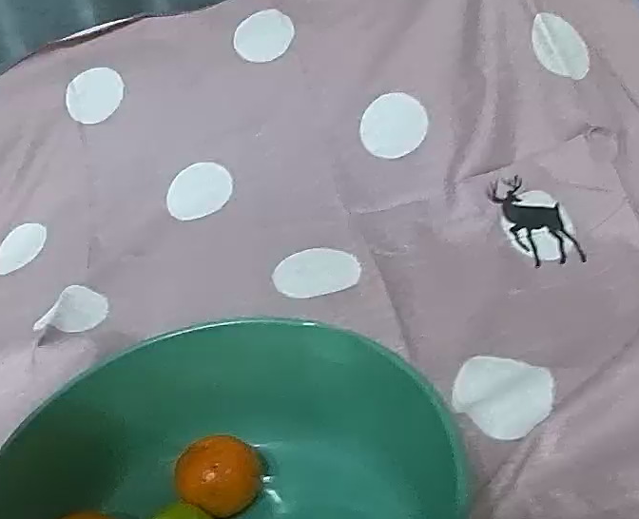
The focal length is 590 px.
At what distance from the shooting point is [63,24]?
92.5cm

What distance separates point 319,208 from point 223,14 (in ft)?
0.901

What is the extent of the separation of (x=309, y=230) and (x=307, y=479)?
0.265 m

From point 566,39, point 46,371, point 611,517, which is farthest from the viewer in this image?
point 566,39

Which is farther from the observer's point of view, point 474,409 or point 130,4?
point 130,4

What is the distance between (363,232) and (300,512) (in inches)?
10.82

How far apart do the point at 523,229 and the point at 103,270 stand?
1.201 feet

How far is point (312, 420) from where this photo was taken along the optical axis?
11.19 inches

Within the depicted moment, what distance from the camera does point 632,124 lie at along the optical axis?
0.494 m

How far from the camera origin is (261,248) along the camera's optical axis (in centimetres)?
49.5

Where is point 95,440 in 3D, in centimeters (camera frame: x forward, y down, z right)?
(26.8, 9.0, -11.2)

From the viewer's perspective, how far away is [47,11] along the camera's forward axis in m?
0.909

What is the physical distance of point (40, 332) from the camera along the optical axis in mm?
390

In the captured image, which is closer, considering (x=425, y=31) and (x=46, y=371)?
(x=46, y=371)

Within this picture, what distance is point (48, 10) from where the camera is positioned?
0.910m

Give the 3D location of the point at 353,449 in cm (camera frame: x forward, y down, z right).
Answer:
(27.5, 9.1, 1.8)

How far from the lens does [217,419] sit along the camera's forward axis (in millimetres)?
294

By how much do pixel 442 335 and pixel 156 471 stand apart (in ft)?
0.673

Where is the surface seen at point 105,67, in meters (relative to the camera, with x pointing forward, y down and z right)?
(0.615, -0.230, -0.232)

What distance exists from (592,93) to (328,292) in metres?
0.323

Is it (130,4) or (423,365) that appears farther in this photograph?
(130,4)

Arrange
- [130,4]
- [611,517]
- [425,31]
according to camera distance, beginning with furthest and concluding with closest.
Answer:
[130,4] → [425,31] → [611,517]

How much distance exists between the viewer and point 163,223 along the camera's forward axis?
0.553 m
